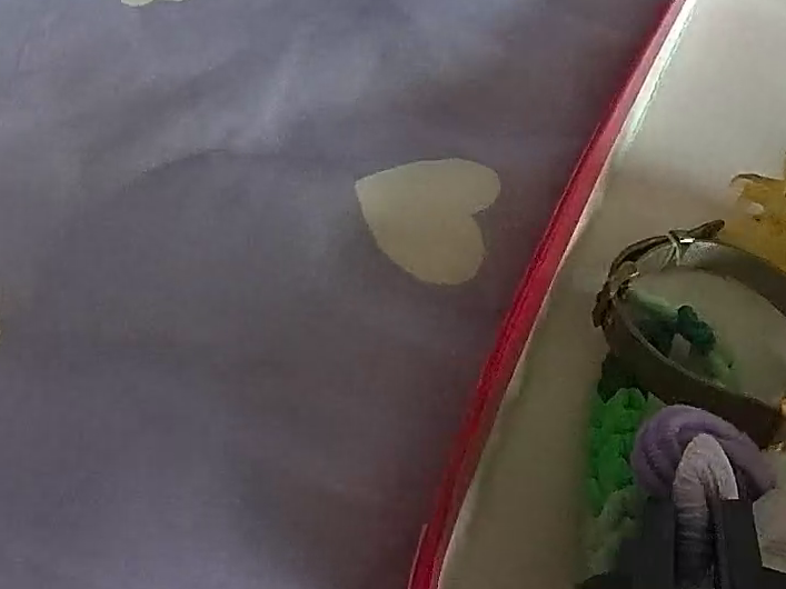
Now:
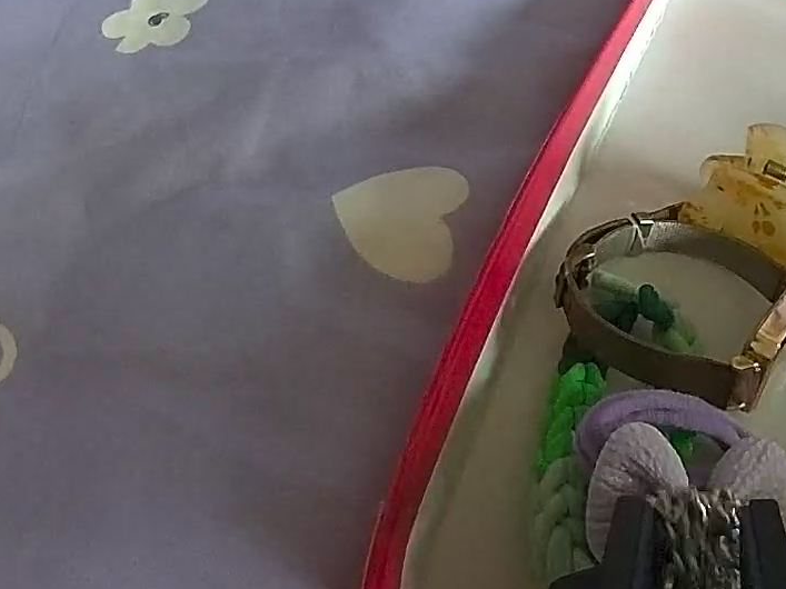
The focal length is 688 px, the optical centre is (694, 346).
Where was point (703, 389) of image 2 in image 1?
[744, 422]
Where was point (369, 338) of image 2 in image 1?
[395, 337]
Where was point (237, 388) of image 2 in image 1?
[250, 383]
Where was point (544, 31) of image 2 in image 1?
[576, 22]
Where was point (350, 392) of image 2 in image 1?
[374, 395]
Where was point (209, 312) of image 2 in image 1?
[219, 297]
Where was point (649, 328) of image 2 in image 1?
[687, 349]
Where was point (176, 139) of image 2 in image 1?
[185, 102]
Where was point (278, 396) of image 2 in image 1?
[296, 394]
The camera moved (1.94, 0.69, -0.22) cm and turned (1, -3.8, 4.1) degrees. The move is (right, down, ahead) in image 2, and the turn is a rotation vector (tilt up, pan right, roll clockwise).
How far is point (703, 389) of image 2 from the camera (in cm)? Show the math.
Same point in image 1: (744, 422)
Lens distortion: small
With the camera's turn undone = (744, 422) rotated by (-1, 3.8, -4.1) degrees = (796, 429)
Shift in x = 796 - 703 = 93 px
Pixels from centre = 796 - 694 = 102 px
Depth = (focal length * move right - pixels from centre * move ahead) / shift = (688 * 1.94 - 102 * (-0.22)) / 93 = (1334.72 - (-22.44)) / 93 = 1357.16 / 93 = 14.6 cm
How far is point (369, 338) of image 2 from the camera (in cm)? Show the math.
Same point in image 1: (395, 337)
Lens distortion: too large to triangulate
Depth: about 14.6 cm
